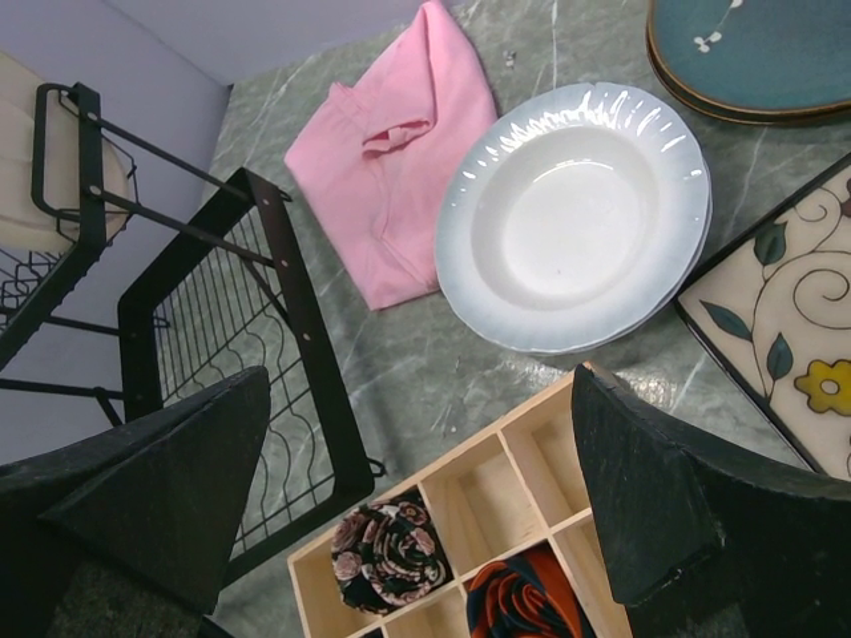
Which side of the image has the teal plate at x=758, y=60 in it, left or right? Return JSON.
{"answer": "right"}
Which direction, right or left, would you tug the teal plate at x=758, y=60 to get it farther from the middle of the image? Return JSON.
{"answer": "right"}
Suppose the white plate at x=575, y=219 gets bumped rightward in the photo. Does that move it toward the centre? Return JSON.
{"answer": "no"}
